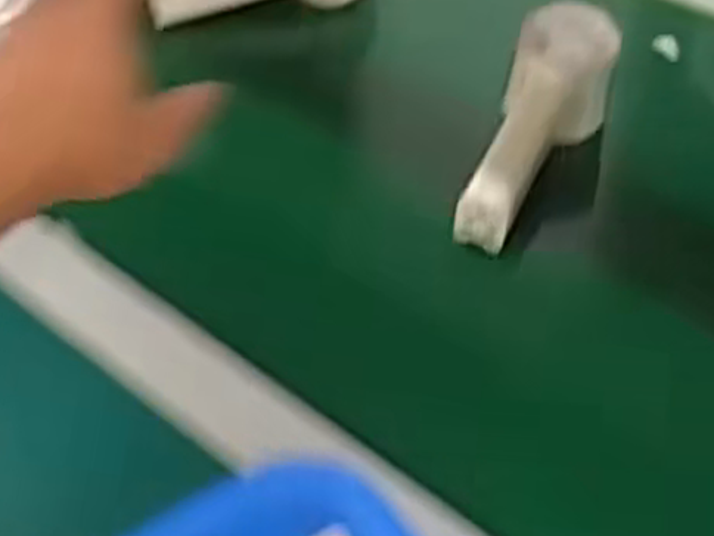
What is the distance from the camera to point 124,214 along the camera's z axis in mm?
698

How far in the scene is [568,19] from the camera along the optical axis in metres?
0.629

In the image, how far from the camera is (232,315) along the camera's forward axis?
0.703m

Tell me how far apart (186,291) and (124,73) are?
0.293m

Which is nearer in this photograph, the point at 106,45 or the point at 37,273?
the point at 106,45

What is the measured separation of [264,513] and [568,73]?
0.305 meters

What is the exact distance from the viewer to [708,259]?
0.841 metres

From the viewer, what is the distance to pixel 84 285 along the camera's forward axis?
563mm

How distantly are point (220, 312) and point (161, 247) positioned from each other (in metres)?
0.056

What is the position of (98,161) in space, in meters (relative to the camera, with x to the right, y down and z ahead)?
(-0.098, -0.040, 0.409)

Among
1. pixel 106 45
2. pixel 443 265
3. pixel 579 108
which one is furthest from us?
pixel 443 265

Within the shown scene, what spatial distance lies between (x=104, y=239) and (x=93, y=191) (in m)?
0.281

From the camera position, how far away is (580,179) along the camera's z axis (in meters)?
0.682

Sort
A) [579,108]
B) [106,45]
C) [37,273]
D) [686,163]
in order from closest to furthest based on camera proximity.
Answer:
[106,45] < [37,273] < [579,108] < [686,163]

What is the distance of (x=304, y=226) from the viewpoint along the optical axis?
0.709 metres

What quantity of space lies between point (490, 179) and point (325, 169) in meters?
0.179

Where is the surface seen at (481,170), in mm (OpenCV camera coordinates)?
(63, -50, 578)

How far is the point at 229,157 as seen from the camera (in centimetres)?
72.3

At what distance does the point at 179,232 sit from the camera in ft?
2.307

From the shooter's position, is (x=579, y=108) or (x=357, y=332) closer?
(x=579, y=108)

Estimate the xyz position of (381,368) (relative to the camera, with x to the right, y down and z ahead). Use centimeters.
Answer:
(1.4, 6.2, 69.8)

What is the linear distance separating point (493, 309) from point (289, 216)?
14.0 centimetres

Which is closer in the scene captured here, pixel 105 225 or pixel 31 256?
pixel 31 256
